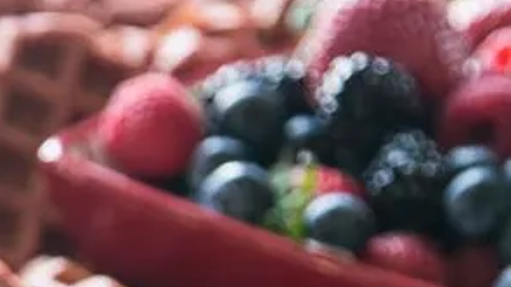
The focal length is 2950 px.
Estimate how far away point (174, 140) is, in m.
0.698
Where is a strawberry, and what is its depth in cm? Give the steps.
Position in the image: (388, 30)
Edge pixels: (314, 18), (465, 44)
Span in the image = √((465 − 314)² + (44 − 18)²) = 153 px
Actual span ≈ 3.8 cm
Distance = focal length × actual span ÷ span in the image = 2950 × 3.8 ÷ 153 = 73.3 cm
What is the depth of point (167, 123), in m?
0.699
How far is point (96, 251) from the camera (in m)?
0.695
